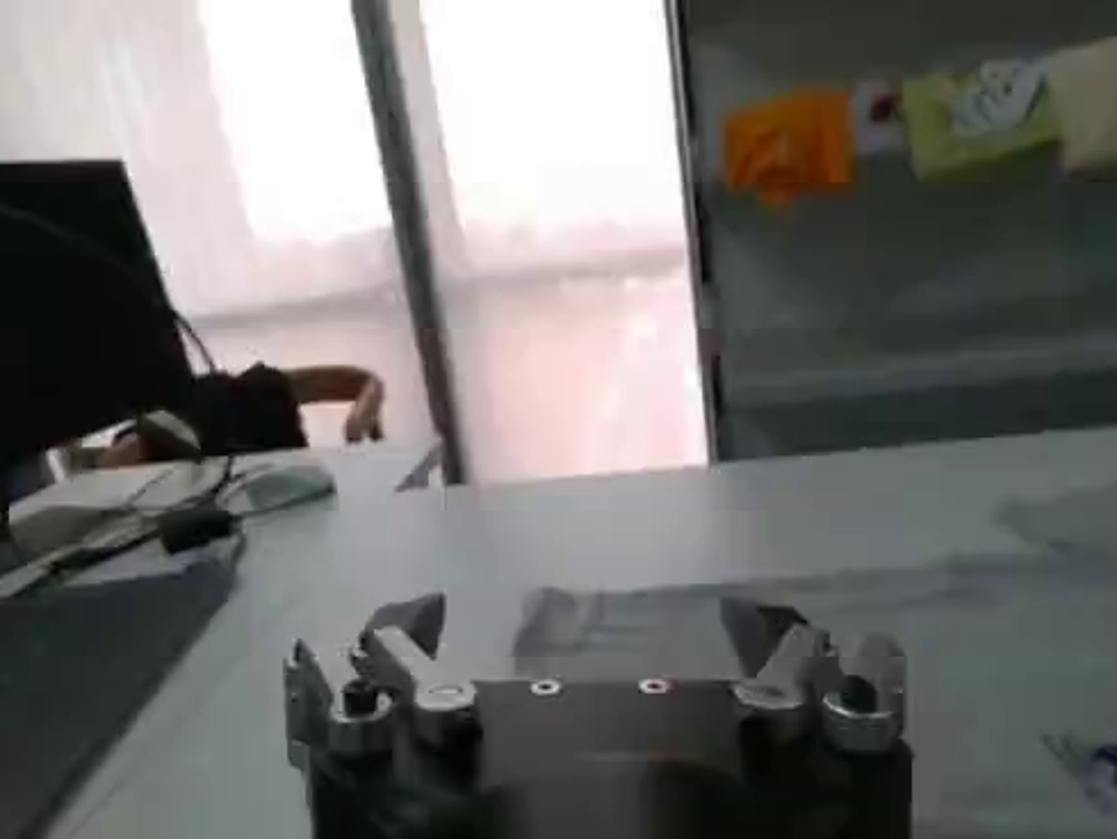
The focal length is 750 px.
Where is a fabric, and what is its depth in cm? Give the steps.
Location: (976, 115)
Edge pixels: (968, 74), (988, 161)
Apparent size = √((988 − 968)² + (161 − 74)²) = 89 px
Real size ≈ 12.7 cm
Distance = focal length × real size ÷ apparent size = 750 × 12.7 ÷ 89 = 107.0 cm
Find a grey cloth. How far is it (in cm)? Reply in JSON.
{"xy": [1093, 637], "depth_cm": 39.9}
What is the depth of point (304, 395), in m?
1.90
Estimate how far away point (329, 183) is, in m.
1.90
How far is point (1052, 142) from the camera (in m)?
1.04
